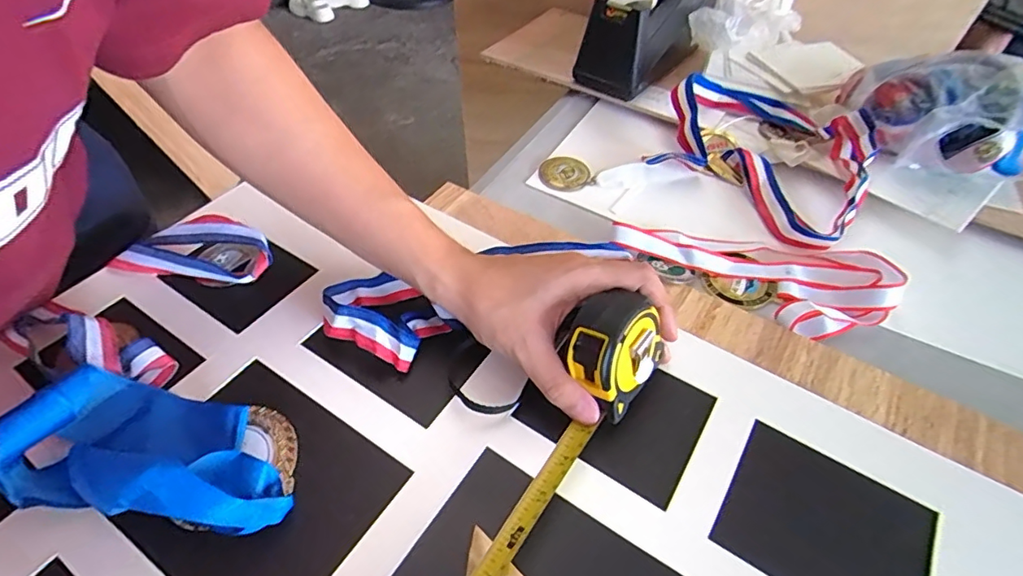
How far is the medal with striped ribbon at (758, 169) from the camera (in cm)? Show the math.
Endpoints: (647, 160), (857, 212)
Physical size ≈ 20.7 cm
Size in pixels = √((857 − 647)² + (212 − 160)²) = 216 px
Focal length ≈ 540 px
Distance = focal length × physical size ÷ size in pixels = 540 × 20.7 ÷ 216 = 51.8 cm
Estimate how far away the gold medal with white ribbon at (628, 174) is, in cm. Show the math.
Endpoints: (537, 174), (696, 171)
Physical size ≈ 15.5 cm
Size in pixels = √((696 − 537)² + (174 − 171)²) = 159 px
Distance = focal length × physical size ÷ size in pixels = 540 × 15.5 ÷ 159 = 52.6 cm
